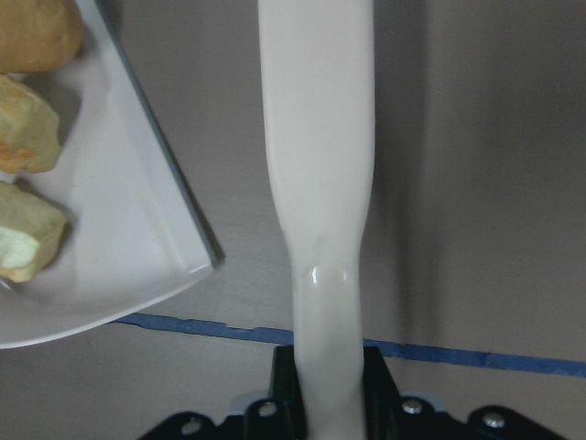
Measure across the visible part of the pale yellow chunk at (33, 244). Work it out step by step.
Physical size ≈ 5.4 cm
Edge pixels: (33, 195), (33, 276)
Size in pixels = 276 − 195 = 81 px
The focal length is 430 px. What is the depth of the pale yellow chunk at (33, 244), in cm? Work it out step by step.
Distance from the camera = focal length × physical size ÷ size in pixels = 430 × 5.4 ÷ 81 = 28.7 cm
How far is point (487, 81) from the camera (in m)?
0.258
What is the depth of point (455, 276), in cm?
26.9
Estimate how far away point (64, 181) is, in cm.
29.0
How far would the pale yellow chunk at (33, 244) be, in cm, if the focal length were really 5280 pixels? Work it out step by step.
Distance from the camera = focal length × physical size ÷ size in pixels = 5280 × 5.4 ÷ 81 = 352.0 cm
